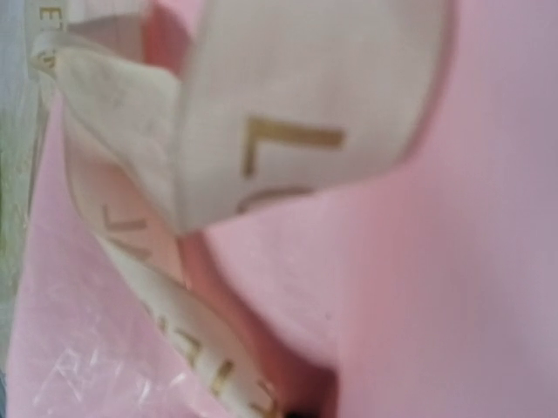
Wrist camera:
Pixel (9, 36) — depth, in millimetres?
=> 279
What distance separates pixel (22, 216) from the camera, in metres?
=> 0.257
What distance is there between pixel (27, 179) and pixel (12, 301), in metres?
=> 0.103
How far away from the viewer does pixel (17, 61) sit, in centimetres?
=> 26.2
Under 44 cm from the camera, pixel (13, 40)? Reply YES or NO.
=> YES
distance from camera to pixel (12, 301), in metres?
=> 0.288
